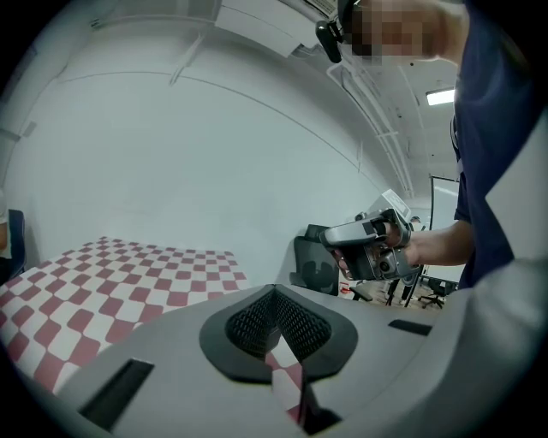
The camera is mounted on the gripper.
**Is the surface at (x=222, y=150) nearer the camera than the surface at (x=366, y=158), or is it the reverse?
A) the surface at (x=366, y=158)
B) the surface at (x=222, y=150)**
B

**Give the 3D distance separating the surface at (x=194, y=223) and the surface at (x=367, y=124).
A) 332.4 centimetres
B) 236.3 centimetres**
A

**I'd like to know which is nearer the camera: the surface at (x=271, y=158) or the surface at (x=367, y=124).
A) the surface at (x=271, y=158)
B) the surface at (x=367, y=124)**
A

**Tell me the distance from the viewpoint to the surface at (x=356, y=127).
A) 331.0 centimetres
B) 176.0 centimetres**
B

**is the surface at (x=292, y=151) closer than 290 centimetres to the camera
A) Yes
B) No**
A

